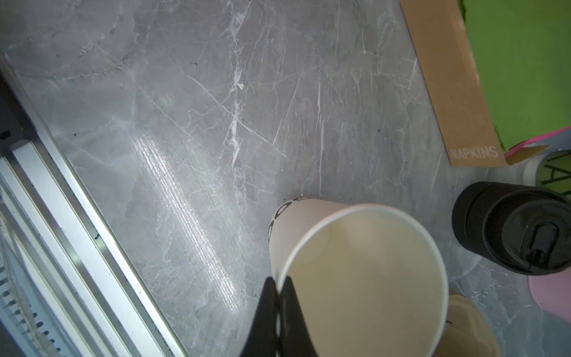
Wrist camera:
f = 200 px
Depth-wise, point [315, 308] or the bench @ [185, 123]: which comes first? point [315, 308]
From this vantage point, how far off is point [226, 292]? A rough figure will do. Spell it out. twenty-three centimetres
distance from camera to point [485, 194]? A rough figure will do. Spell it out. twenty-four centimetres
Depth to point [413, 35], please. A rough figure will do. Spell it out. twenty-four centimetres
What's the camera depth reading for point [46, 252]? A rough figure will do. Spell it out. twenty-one centimetres
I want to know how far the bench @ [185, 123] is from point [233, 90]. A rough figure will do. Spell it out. six centimetres
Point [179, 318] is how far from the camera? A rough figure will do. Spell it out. twenty-three centimetres
